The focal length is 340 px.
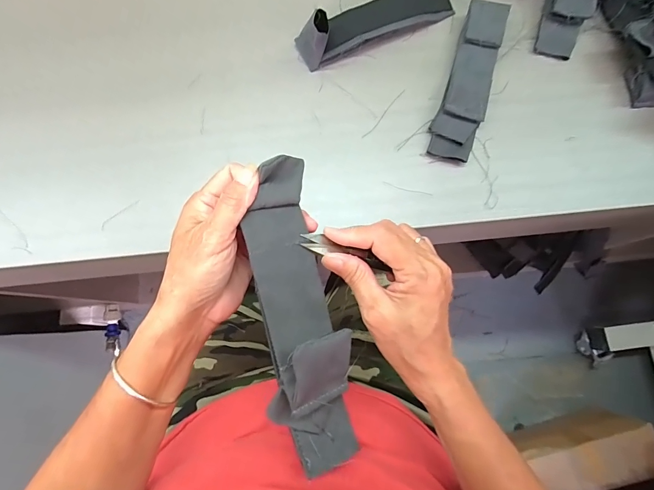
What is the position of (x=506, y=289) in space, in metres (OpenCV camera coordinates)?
(0.531, 0.131, 1.036)

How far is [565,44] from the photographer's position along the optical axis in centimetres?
41.6

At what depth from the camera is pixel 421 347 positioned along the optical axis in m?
0.232

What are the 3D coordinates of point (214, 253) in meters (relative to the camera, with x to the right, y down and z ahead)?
(-0.075, 0.006, 0.227)

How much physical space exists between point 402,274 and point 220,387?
0.884 ft

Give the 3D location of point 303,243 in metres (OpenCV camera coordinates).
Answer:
(-0.017, -0.001, 0.248)

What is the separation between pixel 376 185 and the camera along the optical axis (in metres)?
0.387

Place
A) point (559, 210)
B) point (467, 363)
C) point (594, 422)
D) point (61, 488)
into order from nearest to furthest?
point (61, 488), point (559, 210), point (594, 422), point (467, 363)

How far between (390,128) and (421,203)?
95mm

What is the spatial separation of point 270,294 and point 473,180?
0.887ft

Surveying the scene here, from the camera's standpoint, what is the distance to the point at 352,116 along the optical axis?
401 mm

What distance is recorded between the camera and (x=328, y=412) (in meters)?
0.252

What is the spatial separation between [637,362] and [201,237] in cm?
122.7

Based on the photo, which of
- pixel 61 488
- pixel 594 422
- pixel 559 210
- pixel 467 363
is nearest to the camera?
pixel 61 488

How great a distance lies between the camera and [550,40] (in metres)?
0.417

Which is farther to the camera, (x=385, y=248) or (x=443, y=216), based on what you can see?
(x=443, y=216)

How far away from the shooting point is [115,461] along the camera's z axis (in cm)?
23.4

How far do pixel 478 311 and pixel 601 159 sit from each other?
2.475 feet

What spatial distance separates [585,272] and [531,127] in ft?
2.229

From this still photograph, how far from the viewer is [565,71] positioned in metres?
0.412

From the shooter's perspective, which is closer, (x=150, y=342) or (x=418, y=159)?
(x=150, y=342)

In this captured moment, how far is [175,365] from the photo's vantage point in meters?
0.247

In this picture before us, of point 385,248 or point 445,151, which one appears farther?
point 445,151
